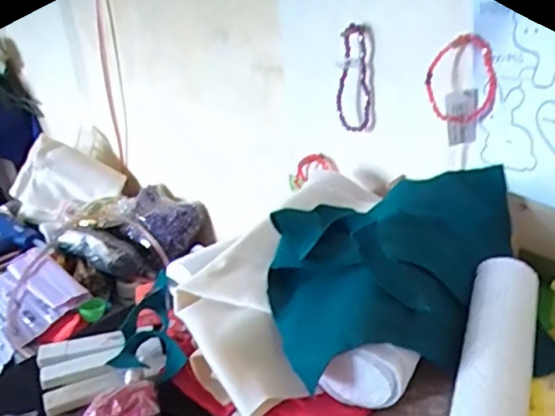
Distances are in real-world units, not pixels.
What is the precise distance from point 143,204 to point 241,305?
660mm

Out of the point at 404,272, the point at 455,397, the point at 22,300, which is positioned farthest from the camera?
the point at 22,300

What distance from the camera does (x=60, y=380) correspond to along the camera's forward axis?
1.773 feet

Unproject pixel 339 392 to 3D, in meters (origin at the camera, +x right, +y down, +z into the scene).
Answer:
(0.048, 0.142, 0.428)

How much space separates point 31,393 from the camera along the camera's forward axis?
0.529 metres

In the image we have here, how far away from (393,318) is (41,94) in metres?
1.307

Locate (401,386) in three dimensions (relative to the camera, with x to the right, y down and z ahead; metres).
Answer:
(0.090, 0.130, 0.405)

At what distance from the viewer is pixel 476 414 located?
37.6cm

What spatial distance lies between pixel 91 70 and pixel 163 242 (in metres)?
0.462

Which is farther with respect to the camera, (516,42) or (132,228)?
(132,228)

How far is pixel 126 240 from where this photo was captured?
3.625ft

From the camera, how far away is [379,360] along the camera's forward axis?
40.0cm

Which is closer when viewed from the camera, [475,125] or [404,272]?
[404,272]

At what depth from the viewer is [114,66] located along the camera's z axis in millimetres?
1106

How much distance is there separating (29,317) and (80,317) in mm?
84

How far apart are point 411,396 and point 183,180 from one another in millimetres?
792

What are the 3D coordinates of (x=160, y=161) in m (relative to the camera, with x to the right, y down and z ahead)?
(-0.248, -0.099, 1.192)

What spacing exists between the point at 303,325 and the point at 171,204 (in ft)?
2.271

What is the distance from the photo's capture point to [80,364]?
1.854 ft

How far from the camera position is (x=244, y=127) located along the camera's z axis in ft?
3.323

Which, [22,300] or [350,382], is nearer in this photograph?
[350,382]

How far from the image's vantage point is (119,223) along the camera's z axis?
1109 mm

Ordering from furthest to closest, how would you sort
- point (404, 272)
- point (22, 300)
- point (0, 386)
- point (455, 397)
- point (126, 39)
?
1. point (126, 39)
2. point (22, 300)
3. point (0, 386)
4. point (404, 272)
5. point (455, 397)
